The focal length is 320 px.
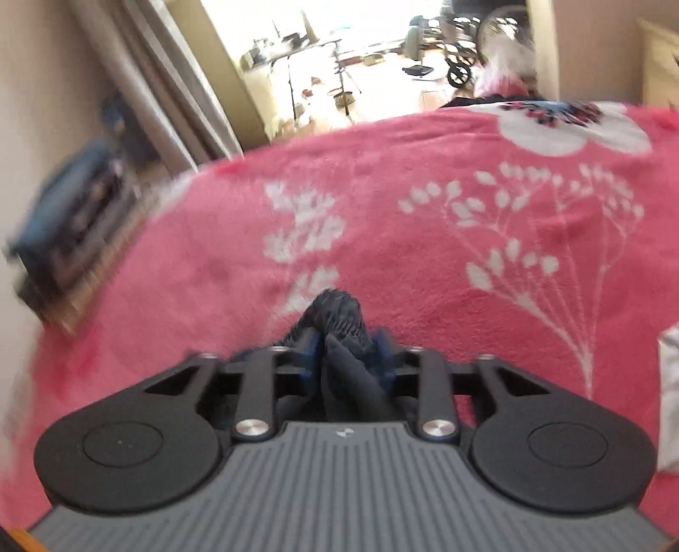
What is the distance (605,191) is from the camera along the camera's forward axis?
0.199 metres

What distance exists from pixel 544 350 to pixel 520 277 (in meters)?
0.053

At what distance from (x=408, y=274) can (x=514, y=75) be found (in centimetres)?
147.1

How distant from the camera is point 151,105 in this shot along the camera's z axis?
1032 mm

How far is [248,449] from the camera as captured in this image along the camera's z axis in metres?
0.051

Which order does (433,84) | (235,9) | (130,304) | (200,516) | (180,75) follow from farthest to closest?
(433,84)
(235,9)
(180,75)
(130,304)
(200,516)

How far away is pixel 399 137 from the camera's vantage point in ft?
1.117

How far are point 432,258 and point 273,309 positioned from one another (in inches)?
4.76

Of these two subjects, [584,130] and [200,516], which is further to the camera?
[584,130]

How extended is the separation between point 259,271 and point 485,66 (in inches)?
66.97

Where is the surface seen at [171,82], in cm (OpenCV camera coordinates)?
(-76.9, -79.1, 106.9)

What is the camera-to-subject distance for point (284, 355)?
0.300 feet

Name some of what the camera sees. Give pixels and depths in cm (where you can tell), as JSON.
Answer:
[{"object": "bright doorway", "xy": [340, 55]}, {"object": "pink fleece blanket", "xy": [382, 238], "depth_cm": 24.3}]

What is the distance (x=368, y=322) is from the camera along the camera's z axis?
198 millimetres

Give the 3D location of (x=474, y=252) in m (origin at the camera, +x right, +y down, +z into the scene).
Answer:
(0.088, -0.007, 0.208)

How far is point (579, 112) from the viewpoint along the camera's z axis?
0.279 m

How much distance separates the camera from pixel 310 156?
374 millimetres

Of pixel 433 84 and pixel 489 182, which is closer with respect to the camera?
pixel 489 182
